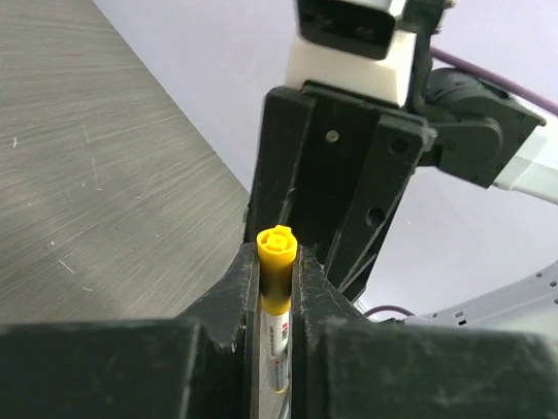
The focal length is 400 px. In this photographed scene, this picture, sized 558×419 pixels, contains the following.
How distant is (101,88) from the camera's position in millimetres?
544

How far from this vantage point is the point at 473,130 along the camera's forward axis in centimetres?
24.1

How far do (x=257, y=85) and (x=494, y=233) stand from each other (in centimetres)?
47.8

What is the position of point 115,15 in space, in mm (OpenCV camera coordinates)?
(-293, -346, 715)

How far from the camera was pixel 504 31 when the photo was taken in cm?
57.9

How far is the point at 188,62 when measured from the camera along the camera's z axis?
0.712m

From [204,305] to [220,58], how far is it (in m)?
0.676

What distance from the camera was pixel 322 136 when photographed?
18.4cm

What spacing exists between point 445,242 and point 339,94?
60.4cm

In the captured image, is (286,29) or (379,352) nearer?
(379,352)

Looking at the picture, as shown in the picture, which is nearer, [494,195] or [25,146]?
[25,146]

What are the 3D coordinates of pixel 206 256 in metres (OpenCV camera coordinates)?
(-0.092, 0.060, 0.514)

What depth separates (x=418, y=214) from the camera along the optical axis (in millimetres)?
708

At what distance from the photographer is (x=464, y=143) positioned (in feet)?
0.813

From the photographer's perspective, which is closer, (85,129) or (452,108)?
(452,108)

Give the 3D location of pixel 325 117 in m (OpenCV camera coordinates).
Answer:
(0.021, -0.041, 0.181)

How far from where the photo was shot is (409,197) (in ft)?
2.303

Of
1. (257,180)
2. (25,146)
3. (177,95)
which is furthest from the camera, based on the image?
(177,95)

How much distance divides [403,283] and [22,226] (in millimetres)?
630

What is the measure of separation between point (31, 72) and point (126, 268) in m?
0.258

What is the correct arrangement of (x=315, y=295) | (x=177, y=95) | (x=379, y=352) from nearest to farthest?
(x=379, y=352) < (x=315, y=295) < (x=177, y=95)

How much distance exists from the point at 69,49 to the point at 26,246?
32.9cm

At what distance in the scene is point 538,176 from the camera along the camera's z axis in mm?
278
